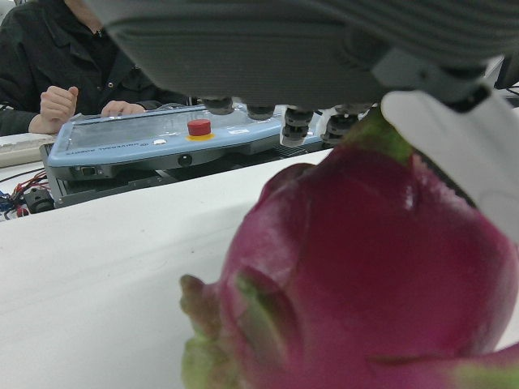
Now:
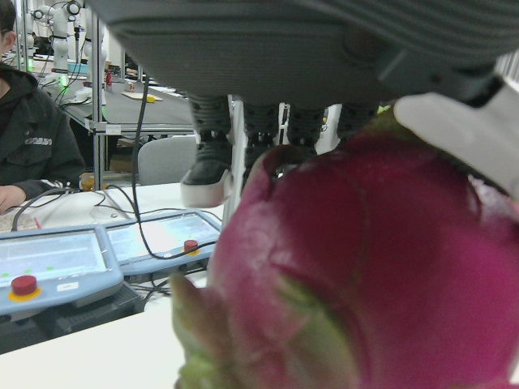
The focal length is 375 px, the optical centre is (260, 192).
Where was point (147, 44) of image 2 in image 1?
on the gripper
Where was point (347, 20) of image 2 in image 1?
on the gripper
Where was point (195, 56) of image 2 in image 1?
on the gripper
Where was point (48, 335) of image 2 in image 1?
hidden
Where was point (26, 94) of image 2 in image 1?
hidden
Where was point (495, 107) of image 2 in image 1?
moved
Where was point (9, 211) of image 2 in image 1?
hidden
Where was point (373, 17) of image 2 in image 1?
on the gripper
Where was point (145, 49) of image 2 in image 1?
on the gripper
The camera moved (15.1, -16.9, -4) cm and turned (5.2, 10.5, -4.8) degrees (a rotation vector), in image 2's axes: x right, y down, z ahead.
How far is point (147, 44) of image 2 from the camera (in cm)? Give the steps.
In image 1: it moves with the camera, so can't triangulate
Depth by eye ≈ 8.1 cm
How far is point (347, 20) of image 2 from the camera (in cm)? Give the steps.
In image 1: it moves with the camera, so can't triangulate
Depth by eye ≈ 6.6 cm
